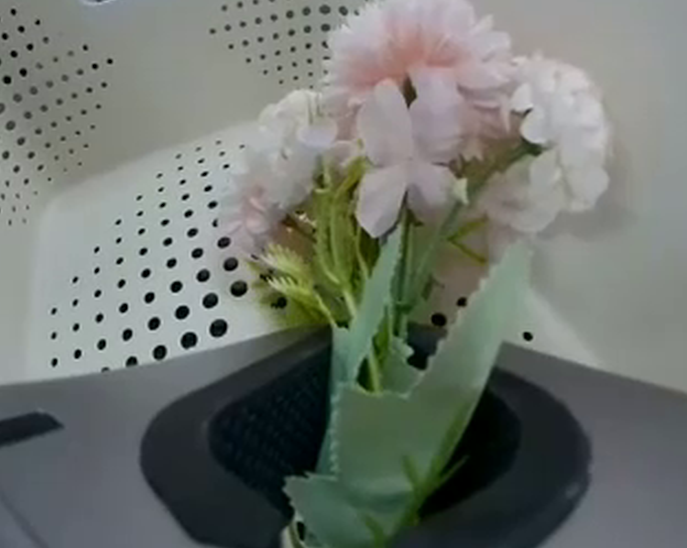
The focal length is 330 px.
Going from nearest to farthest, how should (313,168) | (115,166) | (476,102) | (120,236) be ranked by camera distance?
1. (476,102)
2. (313,168)
3. (120,236)
4. (115,166)

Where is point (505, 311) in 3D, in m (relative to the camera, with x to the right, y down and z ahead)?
(0.037, 0.010, 0.075)

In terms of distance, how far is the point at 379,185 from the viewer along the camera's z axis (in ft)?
0.283

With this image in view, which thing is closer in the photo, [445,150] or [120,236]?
[445,150]

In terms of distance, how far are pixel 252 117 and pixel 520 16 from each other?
18.4 cm

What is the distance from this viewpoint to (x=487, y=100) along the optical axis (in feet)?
0.250

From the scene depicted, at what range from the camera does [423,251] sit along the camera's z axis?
9.3 centimetres

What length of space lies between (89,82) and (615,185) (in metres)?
0.254

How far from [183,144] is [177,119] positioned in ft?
0.061

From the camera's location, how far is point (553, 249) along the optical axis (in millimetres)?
118

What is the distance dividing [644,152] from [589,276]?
2.09 inches

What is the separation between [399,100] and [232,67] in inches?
5.93

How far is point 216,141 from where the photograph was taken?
20.7 centimetres

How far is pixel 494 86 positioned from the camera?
7.4 cm

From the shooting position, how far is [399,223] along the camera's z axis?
9.0cm

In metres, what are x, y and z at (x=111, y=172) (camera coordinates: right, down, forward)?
(-0.157, -0.058, 0.195)

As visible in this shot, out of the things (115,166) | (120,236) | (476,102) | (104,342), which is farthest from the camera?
(115,166)

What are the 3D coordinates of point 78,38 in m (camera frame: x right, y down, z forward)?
(-0.149, -0.112, 0.125)

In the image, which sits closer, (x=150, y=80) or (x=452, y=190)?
(x=452, y=190)

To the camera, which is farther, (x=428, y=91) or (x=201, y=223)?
(x=201, y=223)

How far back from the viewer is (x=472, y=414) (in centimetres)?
7.9

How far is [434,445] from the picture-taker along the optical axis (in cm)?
8.3
